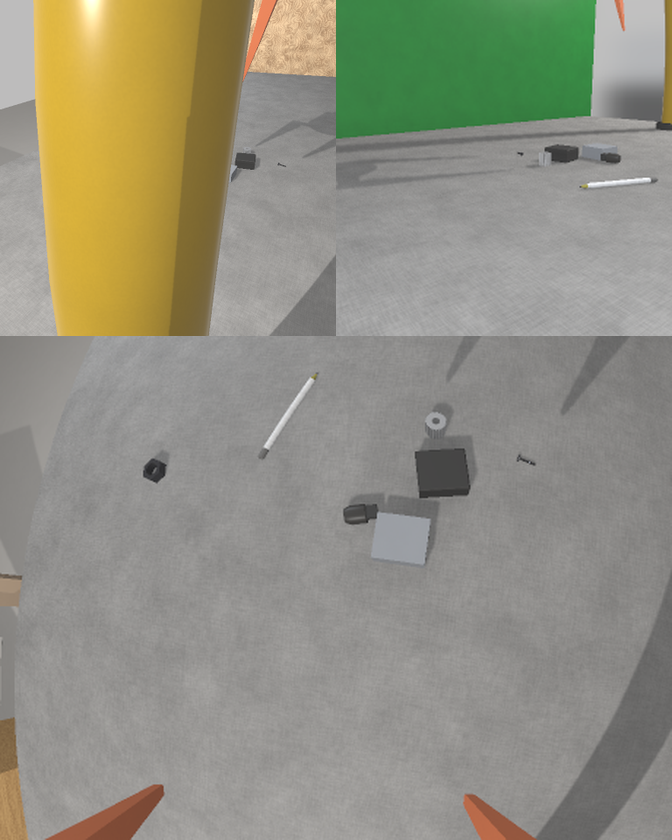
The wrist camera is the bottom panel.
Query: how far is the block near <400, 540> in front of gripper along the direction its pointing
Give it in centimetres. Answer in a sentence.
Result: The forward distance from the fingertips along the gripper's pointing direction to the block near <400, 540> is 23.1 cm.
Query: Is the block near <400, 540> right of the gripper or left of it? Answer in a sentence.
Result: For alignment with the block near <400, 540>, the direction of travel is right.
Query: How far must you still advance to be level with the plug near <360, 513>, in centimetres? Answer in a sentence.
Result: The forward offset of the plug near <360, 513> from the gripper's fingertips along the approach axis is 24.4 cm.
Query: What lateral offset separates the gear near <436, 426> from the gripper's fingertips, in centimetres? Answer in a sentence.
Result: In the left-right direction, the gear near <436, 426> is displaced from the claw by 10.2 cm right.
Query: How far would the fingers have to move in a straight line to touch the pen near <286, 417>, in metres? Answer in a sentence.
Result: Distance from the claw tips to the pen near <286, 417> is estimated at 0.396 m.
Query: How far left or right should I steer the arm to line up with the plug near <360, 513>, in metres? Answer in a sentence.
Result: The side-to-side move that centers the gripper on the plug near <360, 513> is 0.029 m right.
